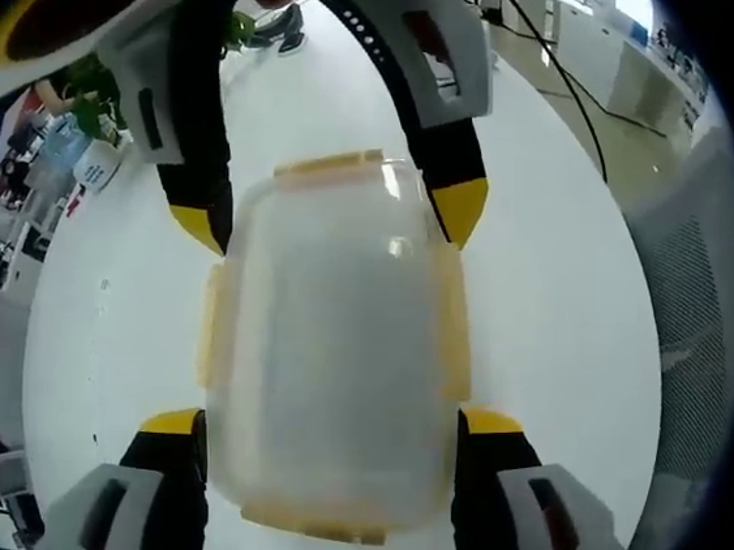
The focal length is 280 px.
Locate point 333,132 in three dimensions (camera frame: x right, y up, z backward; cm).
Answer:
(-3.2, 14.7, -25.6)

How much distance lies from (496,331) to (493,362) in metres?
0.020

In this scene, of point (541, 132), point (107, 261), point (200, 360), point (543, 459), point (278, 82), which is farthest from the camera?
point (278, 82)

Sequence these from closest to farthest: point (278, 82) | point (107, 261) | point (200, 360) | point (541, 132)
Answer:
point (200, 360), point (541, 132), point (107, 261), point (278, 82)

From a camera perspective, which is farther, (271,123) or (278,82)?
(278,82)

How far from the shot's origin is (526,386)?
5.60 inches

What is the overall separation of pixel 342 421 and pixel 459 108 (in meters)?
0.168

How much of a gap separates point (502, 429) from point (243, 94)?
508mm

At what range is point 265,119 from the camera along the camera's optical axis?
29.3 centimetres

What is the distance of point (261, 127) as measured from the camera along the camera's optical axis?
287 millimetres

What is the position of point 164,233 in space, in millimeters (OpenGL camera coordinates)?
(-225, 49, -247)

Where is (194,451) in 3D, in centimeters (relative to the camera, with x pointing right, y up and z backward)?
(-5.2, -5.5, -6.0)

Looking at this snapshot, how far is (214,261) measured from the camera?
21.6cm

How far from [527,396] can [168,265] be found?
12.85 inches

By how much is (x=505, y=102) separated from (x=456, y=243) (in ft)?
0.854

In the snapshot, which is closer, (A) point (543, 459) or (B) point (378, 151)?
(A) point (543, 459)

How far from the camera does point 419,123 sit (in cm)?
7.5

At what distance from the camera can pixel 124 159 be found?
391mm

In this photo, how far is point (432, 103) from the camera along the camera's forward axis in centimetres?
6.8

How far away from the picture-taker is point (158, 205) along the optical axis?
27.3 cm

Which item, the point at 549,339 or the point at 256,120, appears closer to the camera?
the point at 549,339

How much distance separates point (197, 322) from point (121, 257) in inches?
7.82

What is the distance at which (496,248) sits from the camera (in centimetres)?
18.1
